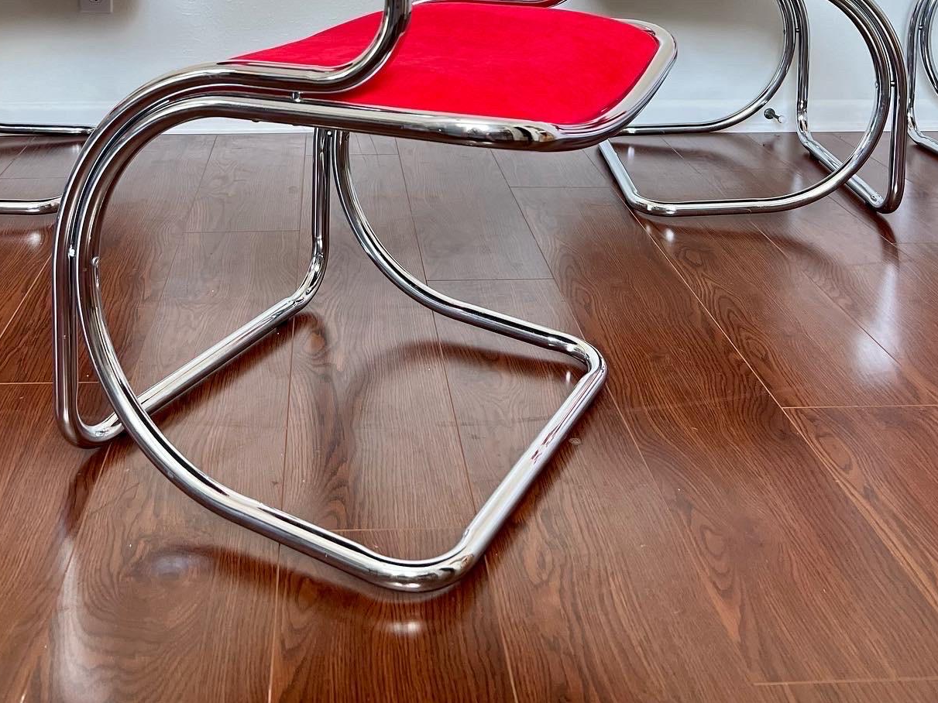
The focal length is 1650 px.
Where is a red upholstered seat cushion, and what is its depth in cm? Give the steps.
Pixel: (488, 61)
Opposite edges: (241, 58), (645, 64)
Size in pixels = sqrt((645 - 241)^2 + (64 - 58)^2) = 404 px
Real size ≈ 45.2 cm
Depth = focal length * real size / size in pixels = 1650 * 45.2 / 404 = 184.6 cm
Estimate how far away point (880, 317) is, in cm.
240.8
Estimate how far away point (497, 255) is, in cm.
266.5
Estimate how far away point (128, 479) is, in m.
1.96
